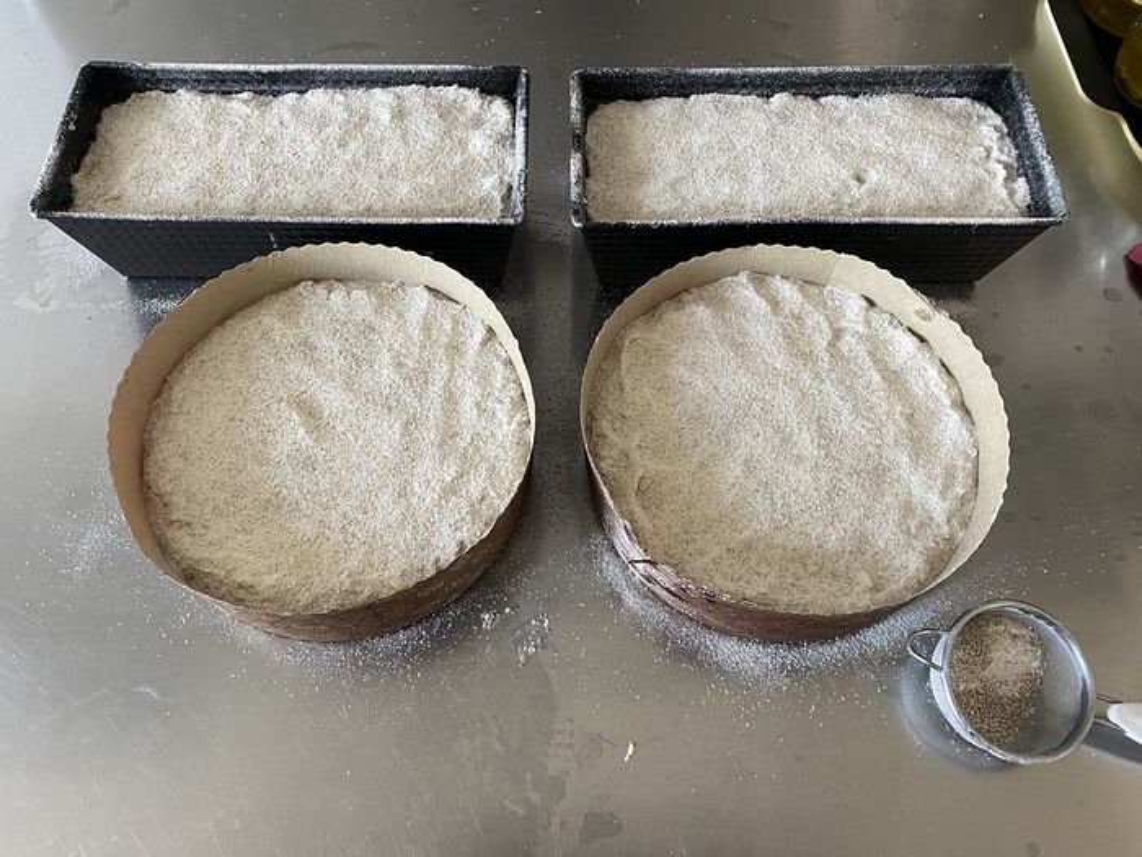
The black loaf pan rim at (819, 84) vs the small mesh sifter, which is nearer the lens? I'd say the small mesh sifter.
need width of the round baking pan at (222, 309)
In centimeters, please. My estimate is 20.3 cm.
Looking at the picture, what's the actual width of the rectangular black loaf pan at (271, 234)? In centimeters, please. Around 9.3 cm, I'd say.
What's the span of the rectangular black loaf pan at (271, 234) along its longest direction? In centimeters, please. 25.0 cm.
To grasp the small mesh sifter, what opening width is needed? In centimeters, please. Something like 8.9 cm.
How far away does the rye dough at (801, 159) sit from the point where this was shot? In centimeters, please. Approximately 63.2 cm.
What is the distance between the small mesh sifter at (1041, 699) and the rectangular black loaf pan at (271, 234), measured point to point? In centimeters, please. Estimated: 42.7 cm.
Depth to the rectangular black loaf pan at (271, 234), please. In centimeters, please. The camera is 59.8 cm from the rectangular black loaf pan at (271, 234).
